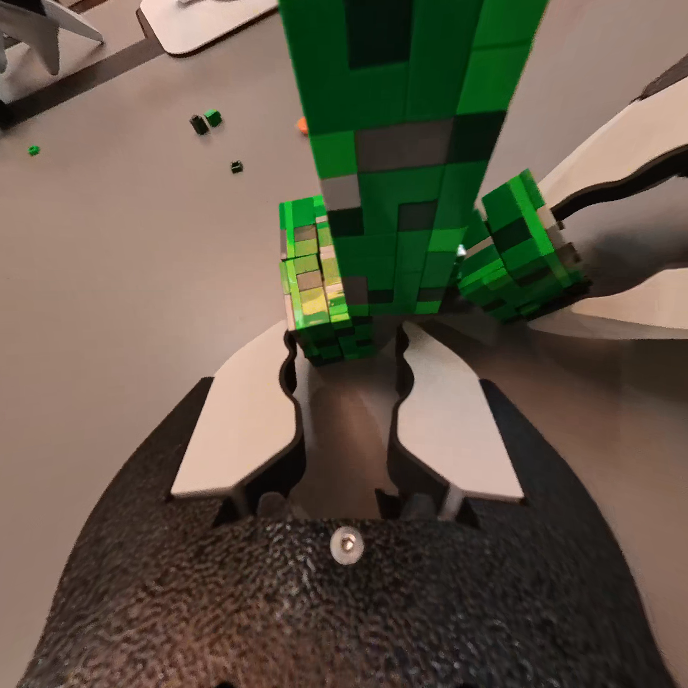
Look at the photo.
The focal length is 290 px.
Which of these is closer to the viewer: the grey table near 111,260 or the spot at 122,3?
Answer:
grey table near 111,260
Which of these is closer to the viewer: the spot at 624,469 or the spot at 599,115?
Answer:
spot at 624,469
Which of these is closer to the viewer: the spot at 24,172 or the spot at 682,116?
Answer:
spot at 682,116
